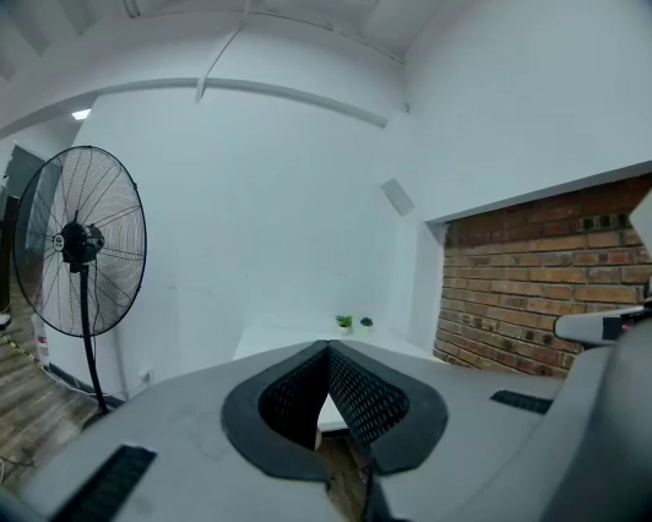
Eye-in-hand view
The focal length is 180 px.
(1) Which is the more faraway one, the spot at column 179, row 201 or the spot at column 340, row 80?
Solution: the spot at column 340, row 80
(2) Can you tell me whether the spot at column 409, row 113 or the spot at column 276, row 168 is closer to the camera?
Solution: the spot at column 276, row 168
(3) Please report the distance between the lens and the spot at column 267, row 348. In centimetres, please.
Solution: 63.4 centimetres
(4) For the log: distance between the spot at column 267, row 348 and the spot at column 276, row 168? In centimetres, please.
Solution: 83.9 centimetres
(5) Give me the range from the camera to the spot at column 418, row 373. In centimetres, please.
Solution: 7.1 centimetres
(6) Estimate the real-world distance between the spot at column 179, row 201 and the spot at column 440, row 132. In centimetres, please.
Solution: 143.0 centimetres
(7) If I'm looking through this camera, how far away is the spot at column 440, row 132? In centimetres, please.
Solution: 80.8 centimetres
